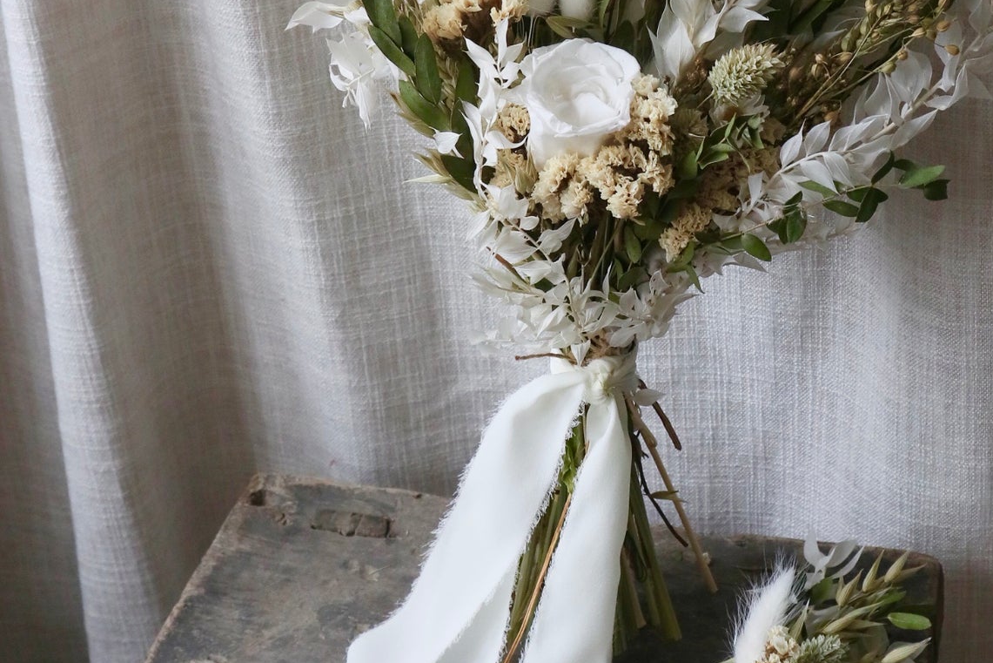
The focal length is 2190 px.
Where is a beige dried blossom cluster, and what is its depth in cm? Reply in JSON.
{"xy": [614, 164], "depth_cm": 81.0}
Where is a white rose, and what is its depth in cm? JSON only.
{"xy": [574, 96], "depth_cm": 81.8}
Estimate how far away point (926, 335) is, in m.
1.008
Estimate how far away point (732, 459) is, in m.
1.094
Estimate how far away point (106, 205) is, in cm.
109.6
